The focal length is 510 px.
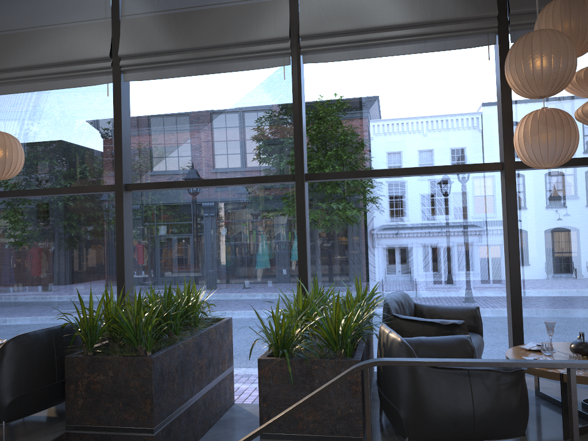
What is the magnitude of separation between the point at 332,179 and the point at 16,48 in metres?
4.08

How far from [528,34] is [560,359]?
2.31 m

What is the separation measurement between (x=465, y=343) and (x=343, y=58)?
3.12 m

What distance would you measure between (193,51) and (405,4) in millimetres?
2304

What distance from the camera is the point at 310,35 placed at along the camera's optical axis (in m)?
5.31

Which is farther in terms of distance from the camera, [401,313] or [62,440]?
[401,313]

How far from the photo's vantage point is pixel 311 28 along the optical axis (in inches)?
209

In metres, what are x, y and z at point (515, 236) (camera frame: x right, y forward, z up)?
(2.13, 4.89, -0.15)

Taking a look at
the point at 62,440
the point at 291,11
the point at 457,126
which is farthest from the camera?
the point at 457,126

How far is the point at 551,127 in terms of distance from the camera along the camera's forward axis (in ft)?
12.6

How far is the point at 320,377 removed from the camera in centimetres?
339

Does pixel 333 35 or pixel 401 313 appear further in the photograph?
pixel 333 35

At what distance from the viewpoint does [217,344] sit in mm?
4954

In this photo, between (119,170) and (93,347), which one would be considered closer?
(93,347)

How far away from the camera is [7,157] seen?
4.83 m

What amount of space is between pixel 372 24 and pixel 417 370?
11.8 feet

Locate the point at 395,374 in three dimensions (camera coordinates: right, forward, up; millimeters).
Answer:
(613, 3081, -933)

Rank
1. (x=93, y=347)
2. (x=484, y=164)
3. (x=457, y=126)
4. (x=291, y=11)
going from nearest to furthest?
(x=93, y=347) → (x=484, y=164) → (x=291, y=11) → (x=457, y=126)

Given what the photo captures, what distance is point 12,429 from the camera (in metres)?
3.80

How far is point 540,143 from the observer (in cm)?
386

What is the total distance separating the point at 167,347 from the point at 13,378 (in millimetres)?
1059

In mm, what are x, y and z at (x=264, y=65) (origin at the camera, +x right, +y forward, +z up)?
(-317, 5466, 1667)

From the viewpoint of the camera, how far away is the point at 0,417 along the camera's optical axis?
3.46m
